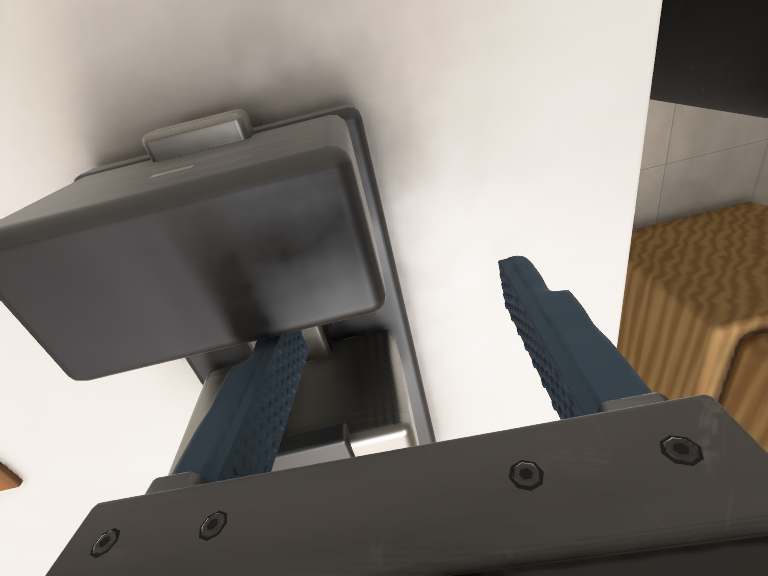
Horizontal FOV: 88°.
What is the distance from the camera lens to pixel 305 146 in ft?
0.375

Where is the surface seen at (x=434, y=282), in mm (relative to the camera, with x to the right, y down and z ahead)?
(31, -3, 242)

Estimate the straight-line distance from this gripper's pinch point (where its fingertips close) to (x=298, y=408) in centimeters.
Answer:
7.4

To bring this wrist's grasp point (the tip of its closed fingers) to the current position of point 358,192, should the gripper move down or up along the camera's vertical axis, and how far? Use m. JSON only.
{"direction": "up", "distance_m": 0.036}

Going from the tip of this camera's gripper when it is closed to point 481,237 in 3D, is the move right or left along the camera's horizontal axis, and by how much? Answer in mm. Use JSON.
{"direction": "right", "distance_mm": 51}

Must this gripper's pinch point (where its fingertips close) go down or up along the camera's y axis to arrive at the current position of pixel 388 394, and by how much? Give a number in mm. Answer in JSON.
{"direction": "down", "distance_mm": 41}

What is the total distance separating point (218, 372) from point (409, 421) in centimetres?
11.7

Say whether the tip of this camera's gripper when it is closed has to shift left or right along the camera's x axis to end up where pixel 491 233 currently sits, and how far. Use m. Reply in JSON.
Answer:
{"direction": "right", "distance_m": 0.057}

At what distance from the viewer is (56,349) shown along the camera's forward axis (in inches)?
5.07

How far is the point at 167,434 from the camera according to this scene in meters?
0.285

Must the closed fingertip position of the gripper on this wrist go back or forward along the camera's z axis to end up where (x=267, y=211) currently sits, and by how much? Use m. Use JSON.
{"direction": "back", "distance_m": 0.042}

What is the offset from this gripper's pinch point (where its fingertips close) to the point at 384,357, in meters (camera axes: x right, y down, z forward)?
(-0.005, 0.028, 0.048)

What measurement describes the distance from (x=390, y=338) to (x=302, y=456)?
3.04 inches

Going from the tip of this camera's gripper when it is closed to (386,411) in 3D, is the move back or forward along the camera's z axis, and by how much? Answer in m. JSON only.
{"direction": "forward", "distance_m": 0.019}

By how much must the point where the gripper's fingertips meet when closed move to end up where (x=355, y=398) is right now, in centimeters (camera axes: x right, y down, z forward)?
(-1.8, 4.4, 2.9)

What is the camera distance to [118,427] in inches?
10.90

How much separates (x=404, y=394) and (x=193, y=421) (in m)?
0.105

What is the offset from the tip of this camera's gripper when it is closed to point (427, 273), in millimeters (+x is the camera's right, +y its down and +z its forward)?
(21, -16, 84)

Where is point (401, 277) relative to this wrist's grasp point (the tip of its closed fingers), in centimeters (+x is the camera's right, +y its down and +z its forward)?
(0.5, -1.4, 8.3)

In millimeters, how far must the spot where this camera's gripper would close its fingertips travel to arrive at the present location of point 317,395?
68
